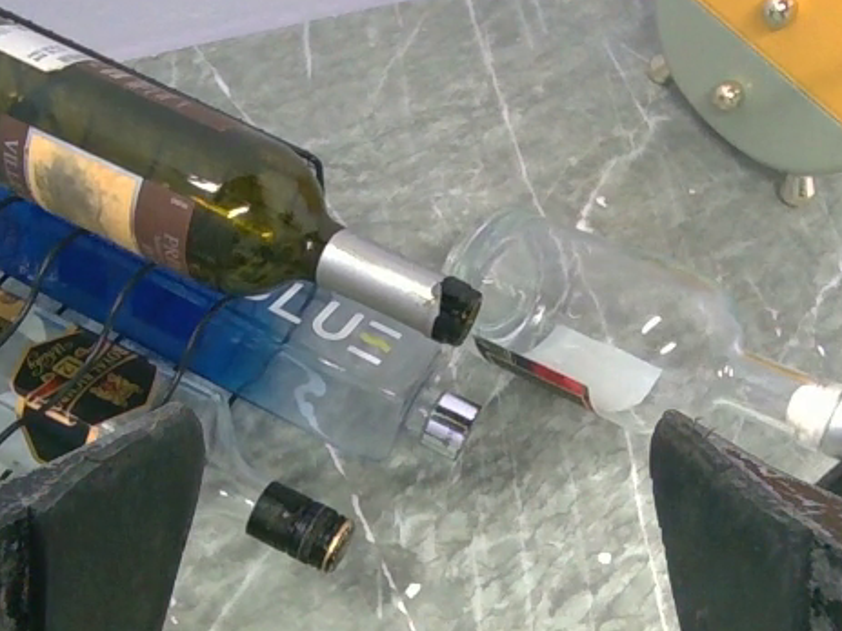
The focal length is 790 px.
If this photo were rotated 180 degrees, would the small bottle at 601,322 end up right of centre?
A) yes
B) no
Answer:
B
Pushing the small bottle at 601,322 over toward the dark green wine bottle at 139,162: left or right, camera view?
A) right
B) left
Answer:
B
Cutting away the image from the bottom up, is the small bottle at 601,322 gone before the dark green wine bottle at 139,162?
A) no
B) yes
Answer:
B
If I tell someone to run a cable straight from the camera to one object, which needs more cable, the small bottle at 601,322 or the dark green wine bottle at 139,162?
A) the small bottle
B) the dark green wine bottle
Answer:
A
